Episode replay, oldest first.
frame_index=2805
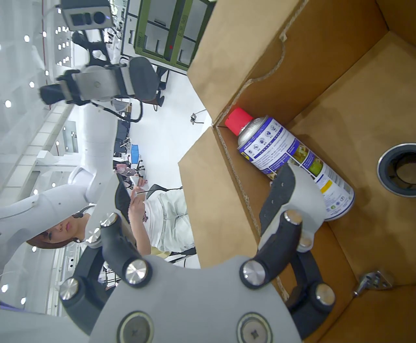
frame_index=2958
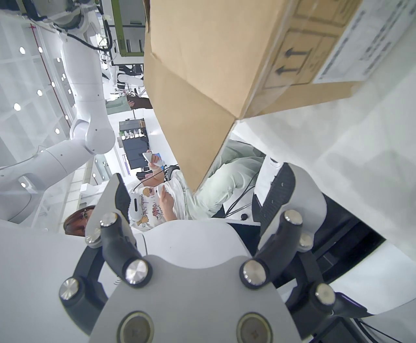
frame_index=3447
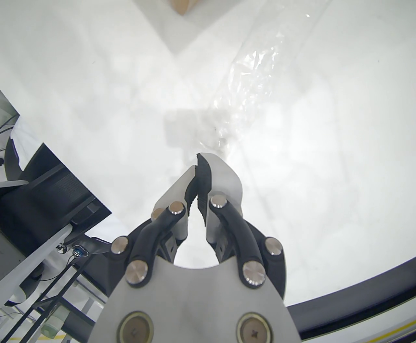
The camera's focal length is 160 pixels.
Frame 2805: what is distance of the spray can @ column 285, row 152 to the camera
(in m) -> 0.190
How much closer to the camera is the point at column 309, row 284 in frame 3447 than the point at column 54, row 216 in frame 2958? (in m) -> 4.373
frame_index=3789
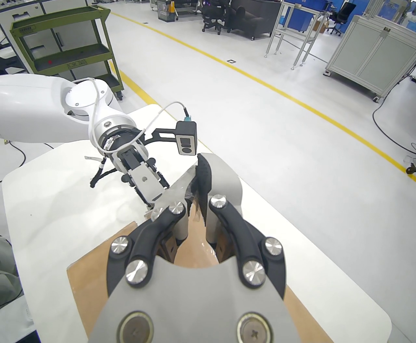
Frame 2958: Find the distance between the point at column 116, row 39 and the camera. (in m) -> 1.378
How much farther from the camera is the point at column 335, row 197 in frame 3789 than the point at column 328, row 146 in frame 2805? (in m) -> 0.942
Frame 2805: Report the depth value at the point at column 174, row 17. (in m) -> 1.279
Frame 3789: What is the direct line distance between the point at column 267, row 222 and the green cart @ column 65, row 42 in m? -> 1.957
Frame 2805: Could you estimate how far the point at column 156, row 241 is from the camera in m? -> 0.865
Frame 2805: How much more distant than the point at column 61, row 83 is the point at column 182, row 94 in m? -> 2.118
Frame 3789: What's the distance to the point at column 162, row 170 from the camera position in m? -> 0.483
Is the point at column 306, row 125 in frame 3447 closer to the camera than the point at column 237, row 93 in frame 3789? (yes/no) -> Yes.
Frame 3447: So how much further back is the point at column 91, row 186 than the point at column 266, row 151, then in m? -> 0.043
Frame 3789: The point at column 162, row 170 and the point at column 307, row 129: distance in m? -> 1.766
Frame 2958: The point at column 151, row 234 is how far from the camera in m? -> 0.304
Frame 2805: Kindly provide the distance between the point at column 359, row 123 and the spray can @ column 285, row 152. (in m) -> 0.127
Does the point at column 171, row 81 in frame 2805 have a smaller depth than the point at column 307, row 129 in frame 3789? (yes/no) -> No.
